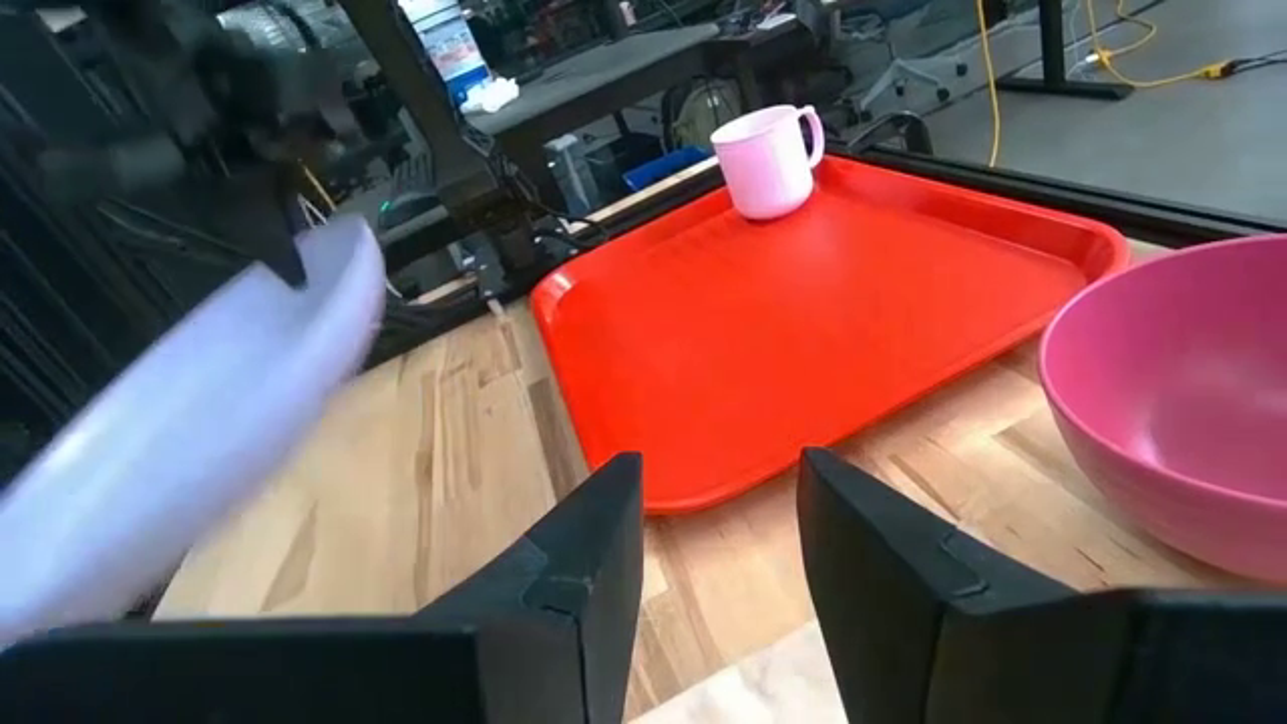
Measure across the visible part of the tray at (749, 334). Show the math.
True size ≈ 35.7 cm
Edges: (572, 419), (1007, 201)
Size in the image = √((1007 − 572)² + (419 − 201)²) = 487 px
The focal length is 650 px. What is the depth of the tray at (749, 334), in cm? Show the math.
Distance = focal length × true size ÷ size in the image = 650 × 35.7 ÷ 487 = 47.6 cm
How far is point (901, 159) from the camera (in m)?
0.648
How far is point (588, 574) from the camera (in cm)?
6.4
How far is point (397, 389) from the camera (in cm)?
64.9
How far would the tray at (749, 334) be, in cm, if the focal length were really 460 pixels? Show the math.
Distance = focal length × true size ÷ size in the image = 460 × 35.7 ÷ 487 = 33.7 cm
